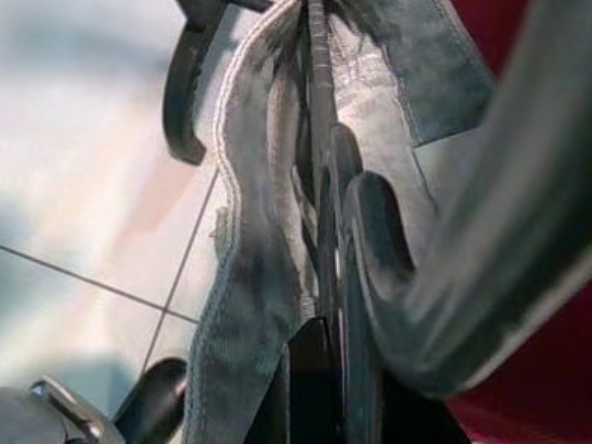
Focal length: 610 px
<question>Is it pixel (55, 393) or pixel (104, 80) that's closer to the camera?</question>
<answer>pixel (55, 393)</answer>
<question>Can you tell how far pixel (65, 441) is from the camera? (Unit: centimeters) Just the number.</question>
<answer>37.2</answer>
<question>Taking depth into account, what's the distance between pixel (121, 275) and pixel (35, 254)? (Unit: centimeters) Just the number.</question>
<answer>10.9</answer>
